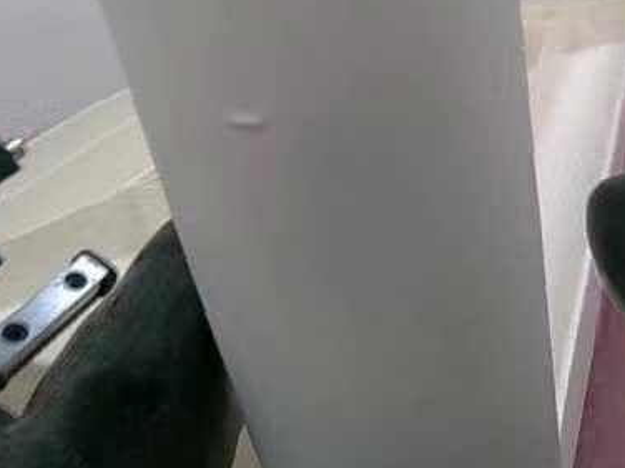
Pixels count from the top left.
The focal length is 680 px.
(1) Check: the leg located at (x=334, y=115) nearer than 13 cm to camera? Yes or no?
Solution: yes
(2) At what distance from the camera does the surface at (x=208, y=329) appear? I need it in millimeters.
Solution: about 72 mm
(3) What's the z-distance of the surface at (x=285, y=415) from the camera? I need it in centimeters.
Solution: about 7.4 cm
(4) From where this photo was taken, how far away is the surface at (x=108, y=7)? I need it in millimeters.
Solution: about 65 mm
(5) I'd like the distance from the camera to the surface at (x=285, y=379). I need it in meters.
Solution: about 0.070 m
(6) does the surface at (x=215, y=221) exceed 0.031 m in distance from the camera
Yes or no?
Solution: yes
